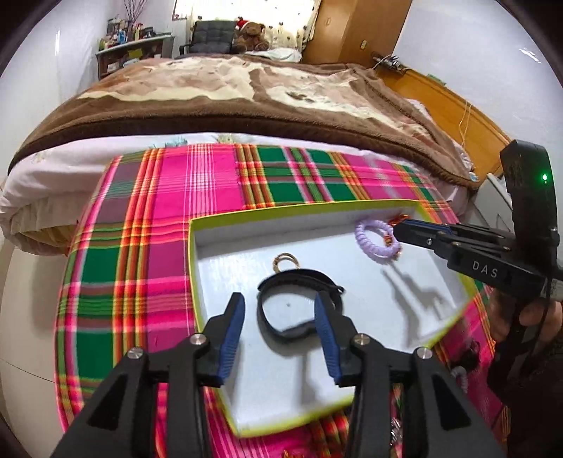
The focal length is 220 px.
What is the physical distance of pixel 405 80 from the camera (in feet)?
3.769

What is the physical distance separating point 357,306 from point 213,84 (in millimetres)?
816

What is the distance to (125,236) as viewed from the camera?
0.538 ft

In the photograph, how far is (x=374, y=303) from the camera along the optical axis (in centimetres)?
17.9

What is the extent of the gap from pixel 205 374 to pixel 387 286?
186mm

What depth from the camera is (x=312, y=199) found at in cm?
24.4

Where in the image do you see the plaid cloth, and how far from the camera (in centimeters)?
[147, 246], 16.5 centimeters

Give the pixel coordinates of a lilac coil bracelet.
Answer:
(374, 237)

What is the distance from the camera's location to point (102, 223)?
162mm

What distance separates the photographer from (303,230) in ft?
0.679

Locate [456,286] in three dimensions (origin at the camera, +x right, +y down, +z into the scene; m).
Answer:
(0.222, 0.056, 0.199)

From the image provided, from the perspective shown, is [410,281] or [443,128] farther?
[443,128]

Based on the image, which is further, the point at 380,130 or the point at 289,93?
the point at 289,93

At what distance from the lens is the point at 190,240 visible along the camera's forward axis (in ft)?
0.470

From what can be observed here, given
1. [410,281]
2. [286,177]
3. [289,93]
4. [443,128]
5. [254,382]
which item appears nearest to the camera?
[254,382]

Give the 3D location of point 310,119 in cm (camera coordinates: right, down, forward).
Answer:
(7.3, -27.6, 42.6)

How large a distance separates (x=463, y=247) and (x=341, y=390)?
0.134m

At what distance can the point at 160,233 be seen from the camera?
0.176m

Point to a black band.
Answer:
(299,310)

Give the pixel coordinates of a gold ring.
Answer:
[285, 261]

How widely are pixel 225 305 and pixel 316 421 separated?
11.1 cm
